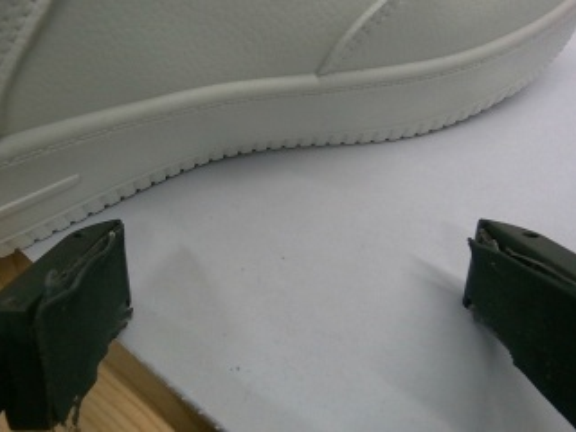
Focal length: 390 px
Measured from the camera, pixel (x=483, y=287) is 8 cm away.
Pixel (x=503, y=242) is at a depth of 8 cm.
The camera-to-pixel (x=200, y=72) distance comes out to 10 cm.
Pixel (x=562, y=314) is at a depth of 6 cm.
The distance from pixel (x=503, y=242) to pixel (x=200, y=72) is 8 cm.
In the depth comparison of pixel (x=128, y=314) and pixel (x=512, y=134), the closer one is pixel (x=128, y=314).
